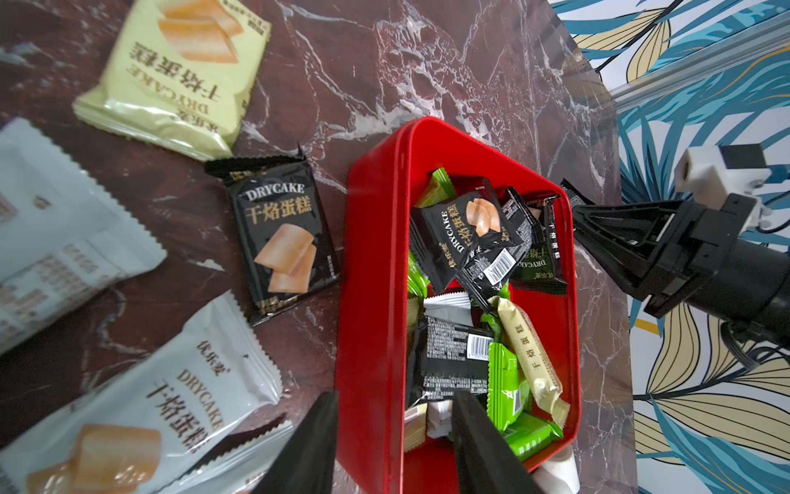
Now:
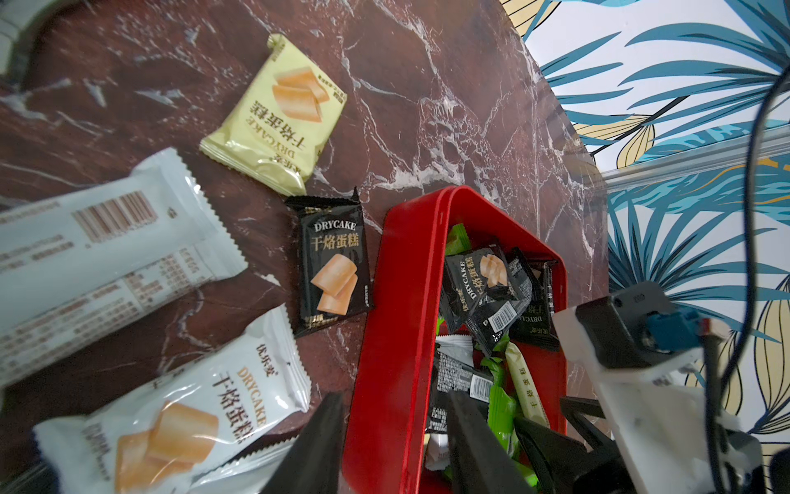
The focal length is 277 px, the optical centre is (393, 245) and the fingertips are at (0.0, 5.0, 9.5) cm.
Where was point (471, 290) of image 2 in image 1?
[457, 242]
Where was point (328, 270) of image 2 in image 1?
[275, 244]
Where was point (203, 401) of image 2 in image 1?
[136, 416]
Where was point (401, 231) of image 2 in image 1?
[367, 186]
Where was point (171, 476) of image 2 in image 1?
out of view
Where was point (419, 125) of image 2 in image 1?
[378, 56]
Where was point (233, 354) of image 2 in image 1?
[169, 358]
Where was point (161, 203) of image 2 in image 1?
[22, 193]
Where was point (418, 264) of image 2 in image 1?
[383, 221]
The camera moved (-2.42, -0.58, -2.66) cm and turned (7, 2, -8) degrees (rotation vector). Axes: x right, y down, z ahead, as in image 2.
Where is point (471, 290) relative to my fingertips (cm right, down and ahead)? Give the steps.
In image 1: (457, 242)
Lens distortion: small
With the camera's turn undone = (457, 242) rotated by (-7, -2, 8) degrees = (445, 284)
Shift in x = 445 − 471 = -26 px
Pixels from centre = 445 − 393 = 52 px
Depth = (focal length × move right − pixels from centre × move ahead) / shift = (277 × (-2.42) − 52 × (-2.66)) / (-26) = (-670.34 − (-138.32)) / (-26) = -532.02 / (-26) = 20.5 cm
Right of the camera ≈ 5.7 cm
Down from the camera ≈ 3.1 cm
From the fingertips = (right, down, depth) − fingertips = (5.7, 3.1, 20.5) − (0.0, 5.0, 9.5) = (5.7, -1.9, 11.0) cm
Would closing now pinch that exact spot? no
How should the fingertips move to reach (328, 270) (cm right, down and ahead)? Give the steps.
In image 1: (275, 244)
Lens distortion: small
With the camera's turn undone = (275, 244) rotated by (-7, -2, 8) degrees = (262, 261)
Shift in x = 262 − 328 = -66 px
Pixels from centre = 262 − 393 = -131 px
Depth = (focal length × move right − pixels from centre × move ahead) / shift = (277 × (-2.42) − (-131) × (-2.66)) / (-66) = (-670.34 − 348.46) / (-66) = -1018.8 / (-66) = 15.4 cm
Right of the camera = (x − centre x) × depth / focal length = (328 − 393) × 15.4 / 277 = -3.6 cm
Down from the camera = (y − centre y) × depth / focal length = (270 − 245) × 15.4 / 277 = 1.4 cm
From the fingertips = (right, down, depth) − fingertips = (-3.6, 1.4, 15.4) − (0.0, 5.0, 9.5) = (-3.6, -3.6, 5.9) cm
Would closing now pinch that exact spot? no
